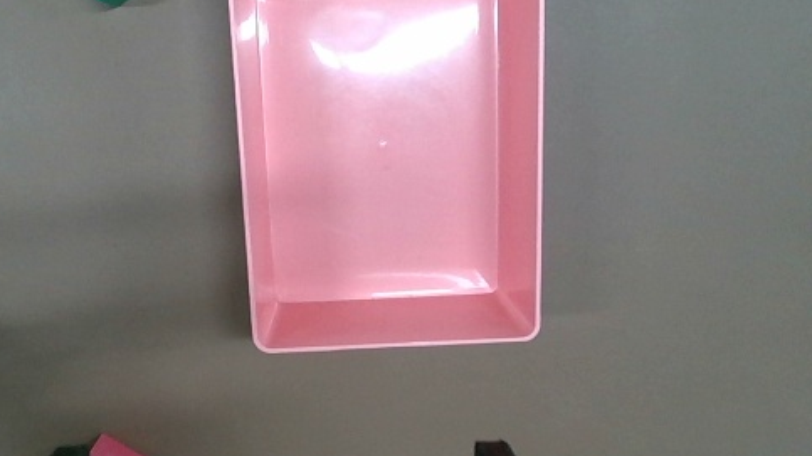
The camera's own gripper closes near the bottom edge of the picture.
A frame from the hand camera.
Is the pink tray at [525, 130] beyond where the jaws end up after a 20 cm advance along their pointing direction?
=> yes
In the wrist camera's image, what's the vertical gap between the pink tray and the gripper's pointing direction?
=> up: 8.6 cm
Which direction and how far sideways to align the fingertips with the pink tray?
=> right: 18.1 cm
